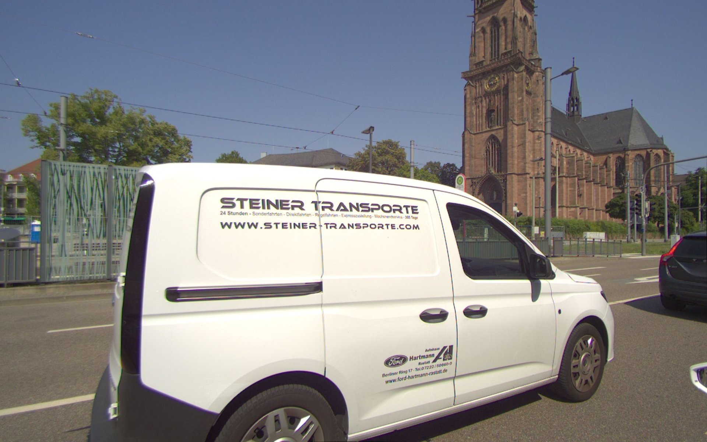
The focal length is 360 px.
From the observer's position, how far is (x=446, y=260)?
7.92 feet

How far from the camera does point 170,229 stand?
1648 mm

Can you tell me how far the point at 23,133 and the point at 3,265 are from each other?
55.1m

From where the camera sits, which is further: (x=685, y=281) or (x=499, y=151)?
(x=499, y=151)

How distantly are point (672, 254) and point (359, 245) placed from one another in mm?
6724

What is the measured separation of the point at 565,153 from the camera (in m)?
71.5

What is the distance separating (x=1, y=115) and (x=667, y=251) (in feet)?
74.6

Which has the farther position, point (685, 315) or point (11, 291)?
point (11, 291)

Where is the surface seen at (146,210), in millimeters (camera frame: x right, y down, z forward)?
(-956, -56, 1649)

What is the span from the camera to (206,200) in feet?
5.74

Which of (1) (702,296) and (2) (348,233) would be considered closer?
(2) (348,233)

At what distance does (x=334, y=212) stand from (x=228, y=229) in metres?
0.60

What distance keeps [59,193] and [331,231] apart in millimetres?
8937

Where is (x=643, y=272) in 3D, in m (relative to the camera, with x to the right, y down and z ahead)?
(9.35, 1.54, 11.82)

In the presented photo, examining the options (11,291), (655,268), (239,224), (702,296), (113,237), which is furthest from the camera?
(11,291)

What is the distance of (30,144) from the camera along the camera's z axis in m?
50.4

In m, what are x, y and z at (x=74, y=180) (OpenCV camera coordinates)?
(-6.47, -0.95, 8.32)

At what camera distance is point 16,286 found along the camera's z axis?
770 cm

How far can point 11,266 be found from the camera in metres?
7.77

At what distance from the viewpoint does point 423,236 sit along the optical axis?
7.68ft

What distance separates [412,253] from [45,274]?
9.40 meters

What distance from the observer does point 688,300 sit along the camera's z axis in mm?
6388

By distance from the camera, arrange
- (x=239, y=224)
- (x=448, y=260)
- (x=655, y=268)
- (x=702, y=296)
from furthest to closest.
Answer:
(x=655, y=268)
(x=702, y=296)
(x=448, y=260)
(x=239, y=224)
